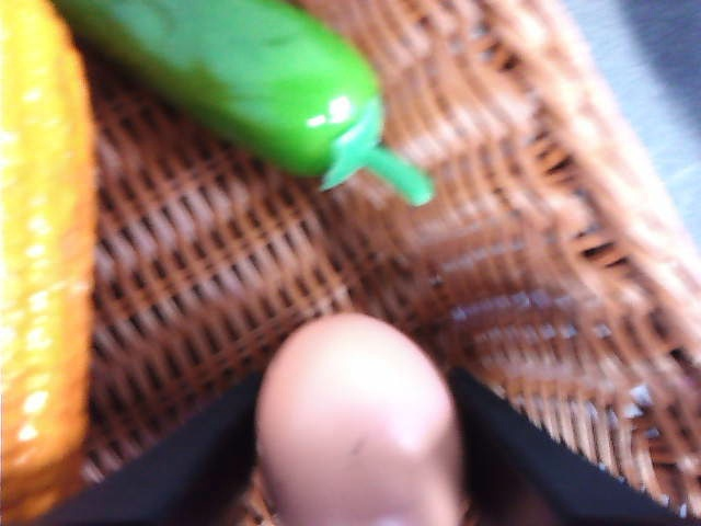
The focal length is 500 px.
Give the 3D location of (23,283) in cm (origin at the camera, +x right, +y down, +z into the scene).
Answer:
(-5.8, 0.4, 8.5)

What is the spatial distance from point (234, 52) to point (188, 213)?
0.149 feet

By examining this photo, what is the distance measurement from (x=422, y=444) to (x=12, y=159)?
0.085 m

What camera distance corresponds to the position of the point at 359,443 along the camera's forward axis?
0.086 m

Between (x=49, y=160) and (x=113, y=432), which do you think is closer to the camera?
(x=49, y=160)

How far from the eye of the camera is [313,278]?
134 millimetres

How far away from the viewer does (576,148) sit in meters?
0.091

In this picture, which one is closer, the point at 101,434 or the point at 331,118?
the point at 331,118

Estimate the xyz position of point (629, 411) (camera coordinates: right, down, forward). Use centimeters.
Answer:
(5.8, 3.3, 10.9)

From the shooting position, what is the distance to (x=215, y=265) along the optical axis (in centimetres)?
12.8

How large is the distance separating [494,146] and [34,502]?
0.352 feet

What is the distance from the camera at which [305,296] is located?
0.437ft

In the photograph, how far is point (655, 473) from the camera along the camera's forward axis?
111 millimetres

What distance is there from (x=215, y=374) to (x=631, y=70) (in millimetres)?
154

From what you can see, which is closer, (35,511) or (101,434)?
(35,511)

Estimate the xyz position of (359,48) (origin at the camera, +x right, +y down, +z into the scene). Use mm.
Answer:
(-1, -47, 111)

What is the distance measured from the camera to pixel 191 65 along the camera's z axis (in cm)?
10.0

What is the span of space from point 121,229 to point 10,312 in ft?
0.144

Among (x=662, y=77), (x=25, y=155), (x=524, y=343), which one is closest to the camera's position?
(x=25, y=155)

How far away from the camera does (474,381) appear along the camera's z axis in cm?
11.7

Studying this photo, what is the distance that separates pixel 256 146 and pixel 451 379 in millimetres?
69

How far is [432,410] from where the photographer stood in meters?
0.092

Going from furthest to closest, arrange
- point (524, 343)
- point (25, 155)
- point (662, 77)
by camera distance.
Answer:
point (662, 77), point (524, 343), point (25, 155)
